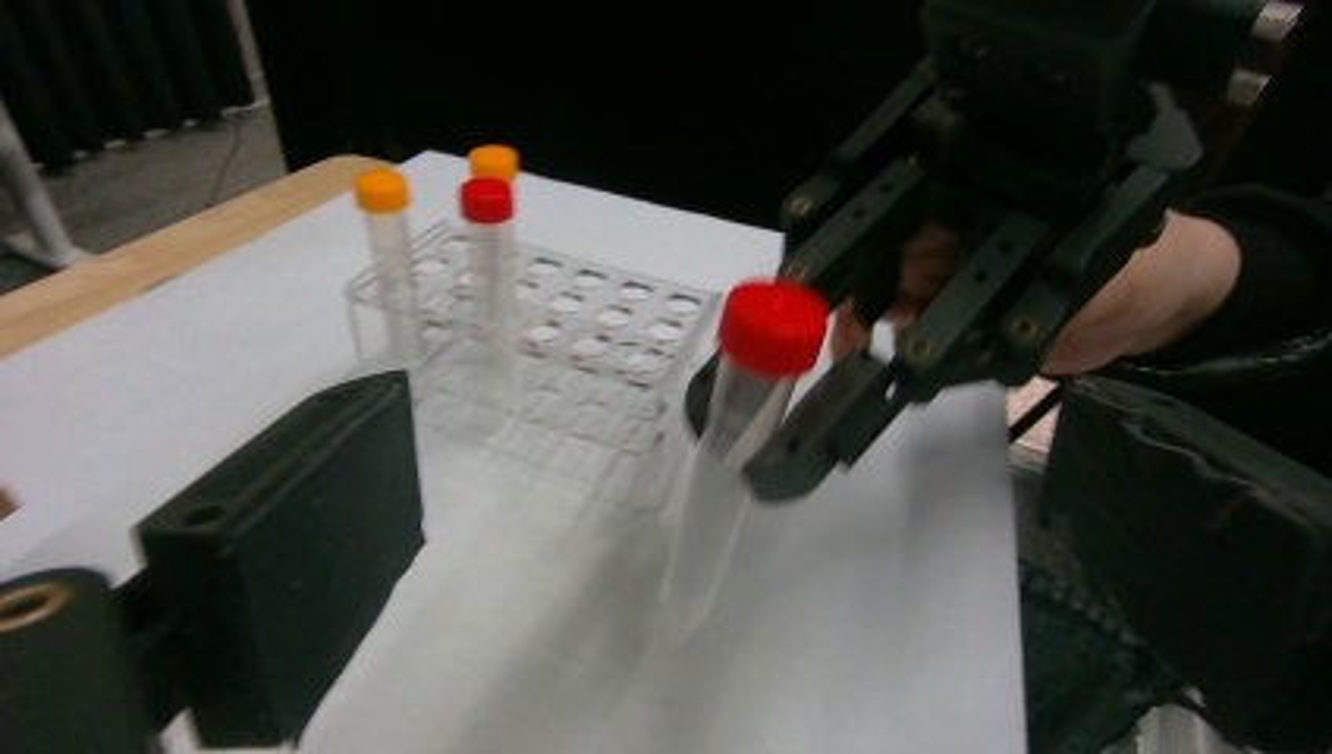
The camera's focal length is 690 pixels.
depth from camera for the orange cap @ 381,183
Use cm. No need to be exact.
Roughly 28 cm from the viewpoint.

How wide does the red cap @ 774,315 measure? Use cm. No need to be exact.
Roughly 2 cm.

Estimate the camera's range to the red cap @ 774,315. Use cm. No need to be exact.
That's 13 cm.

